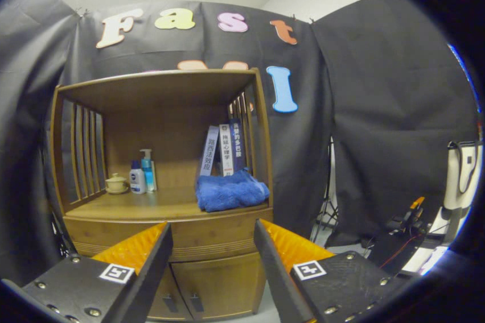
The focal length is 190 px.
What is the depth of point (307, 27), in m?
1.062
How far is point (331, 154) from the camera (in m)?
1.047
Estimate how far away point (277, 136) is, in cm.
94.0
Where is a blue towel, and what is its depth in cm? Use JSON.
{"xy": [231, 191], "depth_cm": 41.0}
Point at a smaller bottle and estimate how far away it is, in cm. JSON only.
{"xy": [138, 183], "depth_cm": 62.6}
